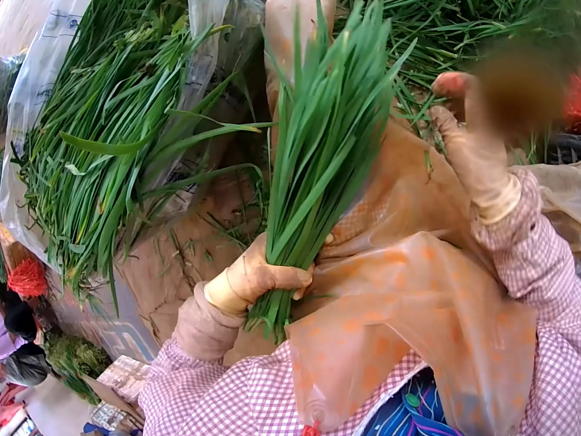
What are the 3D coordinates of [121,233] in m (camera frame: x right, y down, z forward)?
(-0.228, 0.021, 0.307)

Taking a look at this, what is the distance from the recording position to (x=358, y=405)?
0.149 metres

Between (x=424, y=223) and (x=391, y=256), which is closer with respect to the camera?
(x=391, y=256)

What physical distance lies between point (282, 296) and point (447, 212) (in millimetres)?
252

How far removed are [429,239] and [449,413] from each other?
167mm

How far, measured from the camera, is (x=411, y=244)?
0.817ft

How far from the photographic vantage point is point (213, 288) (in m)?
0.294

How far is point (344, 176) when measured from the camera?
271mm

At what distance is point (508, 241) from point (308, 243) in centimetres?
21.0

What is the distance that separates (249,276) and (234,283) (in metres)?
0.023

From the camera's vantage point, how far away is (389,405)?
0.154 m

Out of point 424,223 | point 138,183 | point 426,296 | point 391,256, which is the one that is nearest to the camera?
point 426,296

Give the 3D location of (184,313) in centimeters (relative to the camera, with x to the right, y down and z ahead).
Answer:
(-13.2, 11.7, 29.7)

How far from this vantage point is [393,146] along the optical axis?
0.313 meters

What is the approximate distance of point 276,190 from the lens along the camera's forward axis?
26.0cm

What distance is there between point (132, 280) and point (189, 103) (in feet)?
2.822

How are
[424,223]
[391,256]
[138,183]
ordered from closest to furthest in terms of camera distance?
[391,256], [138,183], [424,223]

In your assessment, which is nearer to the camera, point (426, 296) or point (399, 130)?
point (426, 296)

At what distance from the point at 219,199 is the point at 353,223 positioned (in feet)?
1.494

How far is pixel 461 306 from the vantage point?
0.553 feet

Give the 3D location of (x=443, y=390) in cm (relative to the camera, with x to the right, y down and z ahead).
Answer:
(9.3, 10.9, 12.0)

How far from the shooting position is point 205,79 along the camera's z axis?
27.5 cm
